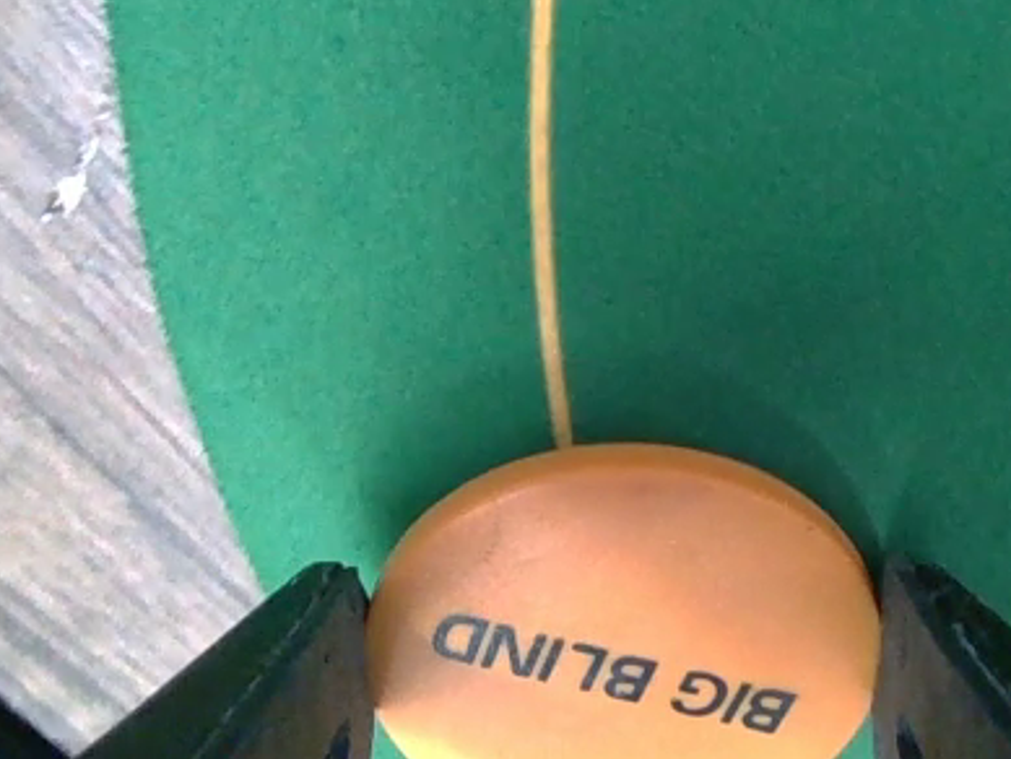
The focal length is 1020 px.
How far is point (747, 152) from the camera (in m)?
0.078
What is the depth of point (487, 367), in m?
0.091
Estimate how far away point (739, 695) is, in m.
0.095
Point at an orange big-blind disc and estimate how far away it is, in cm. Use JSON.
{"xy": [627, 635], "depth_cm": 9.2}
